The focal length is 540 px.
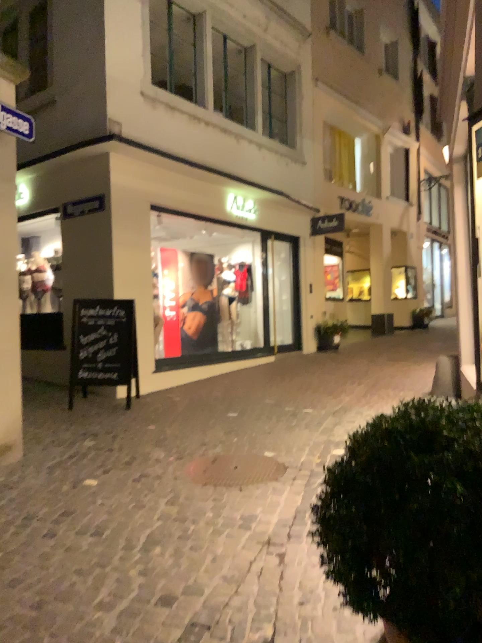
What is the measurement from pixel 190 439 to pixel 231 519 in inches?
64.0

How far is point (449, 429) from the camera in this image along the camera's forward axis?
1.20 m

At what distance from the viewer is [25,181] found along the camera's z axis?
190 inches

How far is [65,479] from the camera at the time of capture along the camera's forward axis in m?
3.71

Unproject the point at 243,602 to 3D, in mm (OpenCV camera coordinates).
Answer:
(15, 1206, 2248)

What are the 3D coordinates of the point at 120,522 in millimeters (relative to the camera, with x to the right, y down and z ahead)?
(-673, 1172, 3029)

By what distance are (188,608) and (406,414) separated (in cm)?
146

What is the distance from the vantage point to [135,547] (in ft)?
8.96

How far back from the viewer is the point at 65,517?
310 cm

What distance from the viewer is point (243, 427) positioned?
4.95 meters

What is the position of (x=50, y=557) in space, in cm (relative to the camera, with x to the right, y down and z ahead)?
(-93, 119, 263)

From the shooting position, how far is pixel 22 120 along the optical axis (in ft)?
13.3

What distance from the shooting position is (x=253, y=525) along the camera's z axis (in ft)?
9.80

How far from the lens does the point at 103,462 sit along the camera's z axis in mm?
4074
